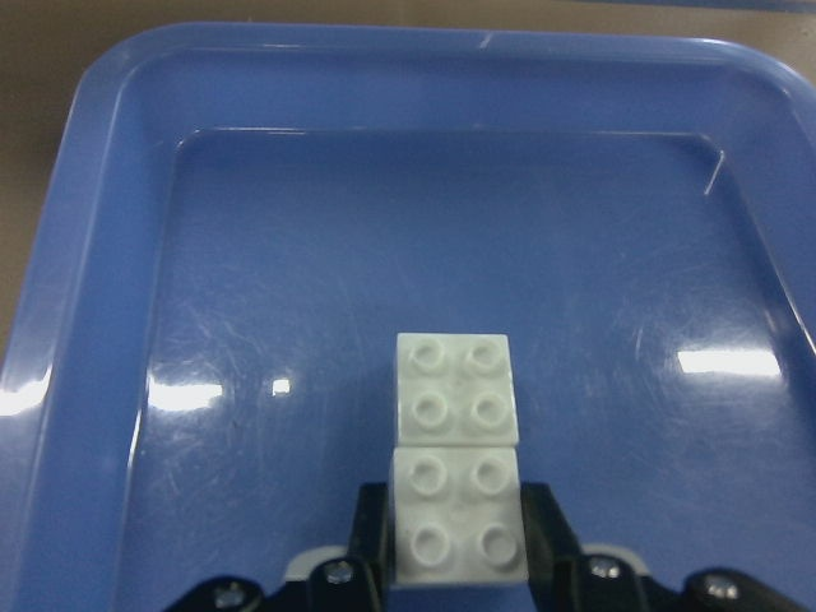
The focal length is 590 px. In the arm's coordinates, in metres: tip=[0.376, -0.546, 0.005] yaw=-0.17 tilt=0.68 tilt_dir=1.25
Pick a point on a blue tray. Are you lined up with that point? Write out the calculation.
Blue tray: pixel (278, 198)
Going straight down, the gripper lands at: (454, 519)
Offset right in the image ~ -0.058 m
Offset up in the image ~ 0.111 m
Image right, in the arm's axes = (cos(yaw), sin(yaw)) = (cos(-0.17), sin(-0.17)) = (0.986, -0.169)
Image up, in the arm's axes = (-sin(yaw), cos(yaw)) = (0.169, 0.986)
Move = offset right * image right + offset up * image up = -0.058 * (0.986, -0.169) + 0.111 * (0.169, 0.986) = (-0.038, 0.119) m
New position = tip + move = (0.376, -0.546) + (-0.038, 0.119) = (0.338, -0.427) m
Distance to move = sqrt((-0.038)**2 + 0.119**2) = 0.125 m
Lined up (within 0.02 m)? 0.125 >= 0.02, so no
